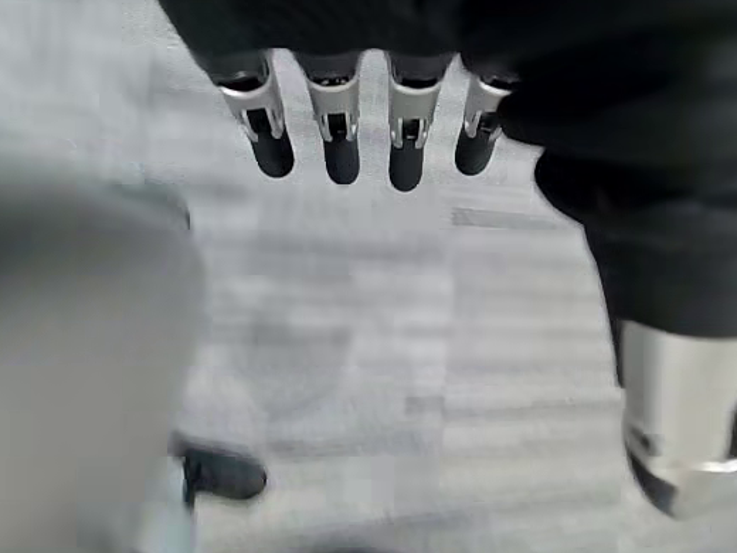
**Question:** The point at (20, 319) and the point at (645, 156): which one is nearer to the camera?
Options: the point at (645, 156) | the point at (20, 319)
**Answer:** the point at (645, 156)

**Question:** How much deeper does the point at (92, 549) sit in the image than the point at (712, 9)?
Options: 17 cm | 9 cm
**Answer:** 17 cm

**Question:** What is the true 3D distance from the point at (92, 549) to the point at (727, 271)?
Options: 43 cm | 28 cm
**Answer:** 28 cm

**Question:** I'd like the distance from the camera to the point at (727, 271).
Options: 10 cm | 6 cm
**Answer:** 6 cm

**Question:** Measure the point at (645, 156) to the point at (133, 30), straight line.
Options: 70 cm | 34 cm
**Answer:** 70 cm

